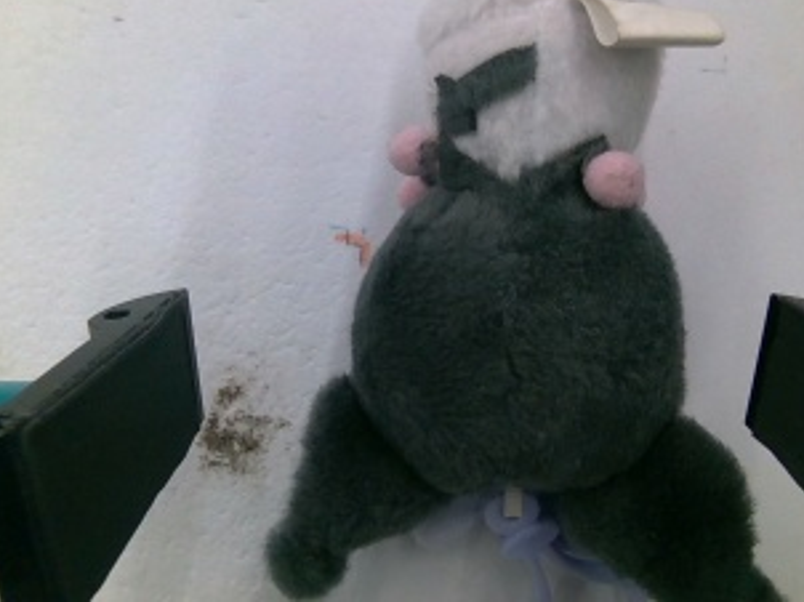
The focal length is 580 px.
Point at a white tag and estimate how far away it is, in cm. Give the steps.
Pixel: (648, 17)
Endpoints: (590, 17), (721, 43)
Span in pixels = sqrt((721 - 590)^2 + (43 - 17)^2) = 134 px
Actual span: about 2.2 cm
Depth = focal length * actual span / span in pixels = 580 * 2.2 / 134 = 9.5 cm
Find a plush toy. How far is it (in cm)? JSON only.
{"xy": [517, 350], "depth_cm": 9.3}
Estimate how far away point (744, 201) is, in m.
0.14
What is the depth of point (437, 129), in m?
0.11
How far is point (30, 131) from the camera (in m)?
0.16
